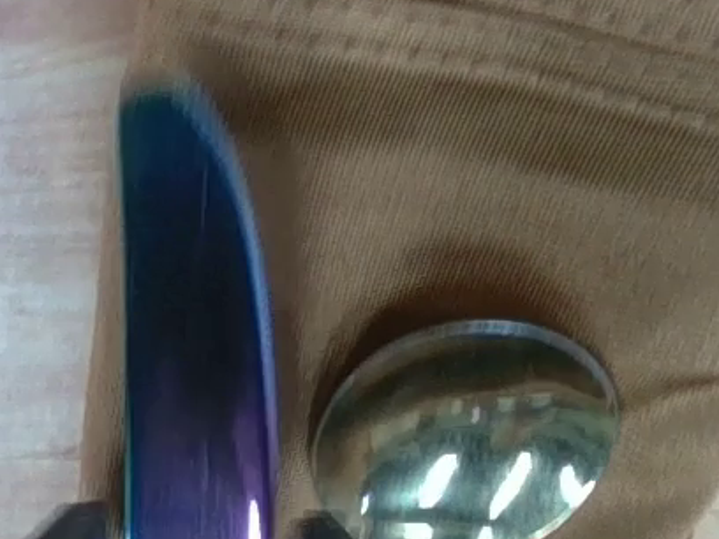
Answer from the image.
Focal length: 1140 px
Q1. what is distance of the spot at pixel (478, 423) to the camera
(A) 15.3 cm
(B) 25.9 cm
A1. A

Q2. What's the camera depth reading for the spot at pixel (615, 391)?
(A) 26.0 cm
(B) 42.1 cm
(C) 16.1 cm
(D) 68.1 cm
A2. C

Q3. From the spot at pixel (506, 192), how far is the spot at pixel (615, 391)?
(A) 3.2 cm
(B) 2.1 cm
A3. A

Q4. For the spot at pixel (665, 443) and the spot at pixel (196, 337), how much farther from the camera is the first?
(A) 1.8 cm
(B) 3.5 cm
A4. B

